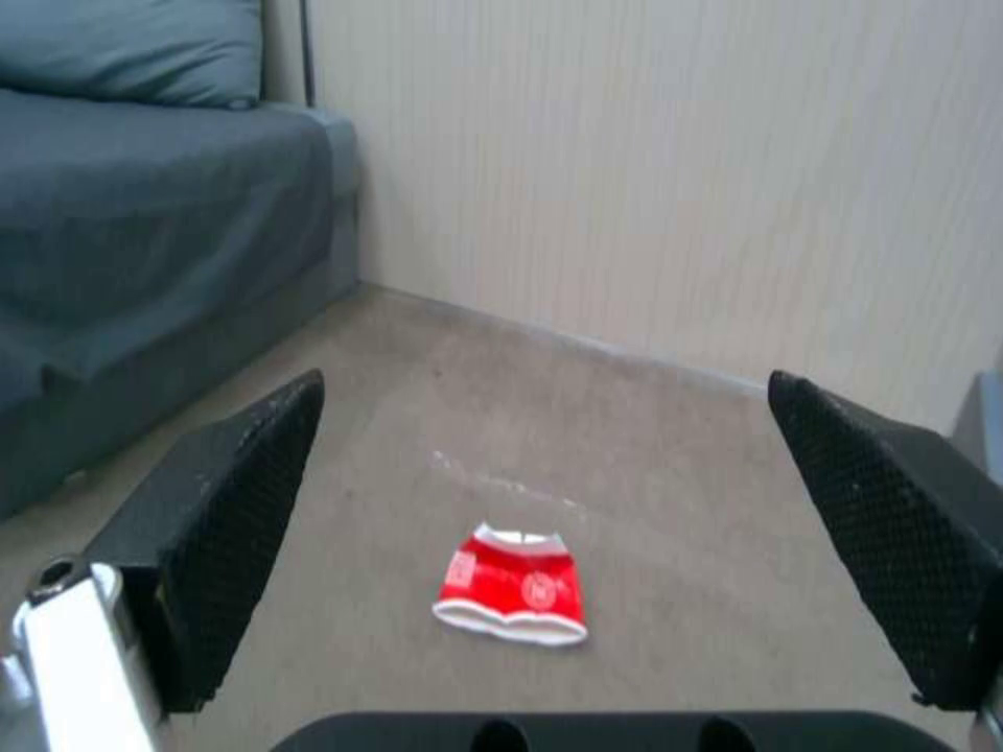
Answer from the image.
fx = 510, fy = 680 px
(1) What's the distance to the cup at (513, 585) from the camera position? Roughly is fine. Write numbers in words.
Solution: twenty-three inches
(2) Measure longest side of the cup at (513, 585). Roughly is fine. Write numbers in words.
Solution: six inches
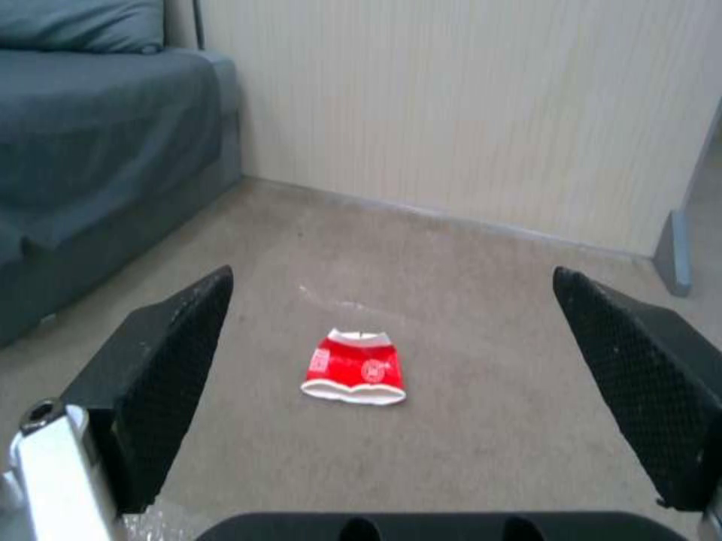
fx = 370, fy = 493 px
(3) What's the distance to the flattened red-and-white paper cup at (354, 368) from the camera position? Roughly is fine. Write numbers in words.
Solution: twenty-five inches
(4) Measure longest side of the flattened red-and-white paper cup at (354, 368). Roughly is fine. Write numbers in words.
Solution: six inches
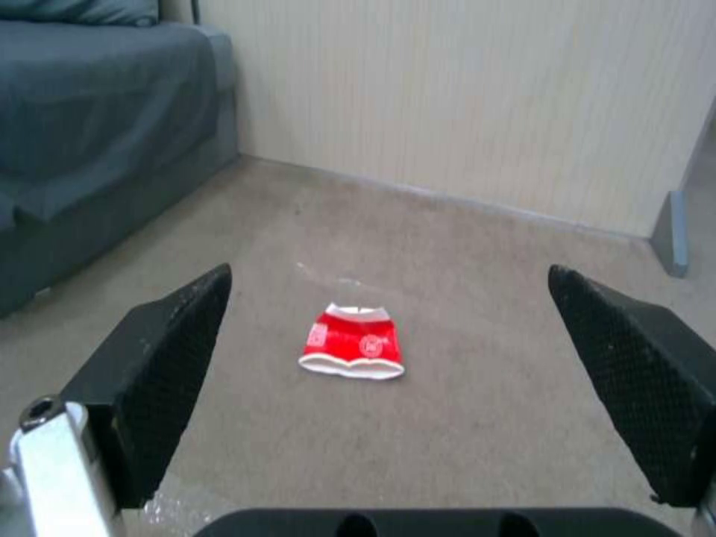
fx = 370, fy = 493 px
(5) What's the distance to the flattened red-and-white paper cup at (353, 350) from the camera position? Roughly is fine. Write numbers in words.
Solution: twenty-four inches
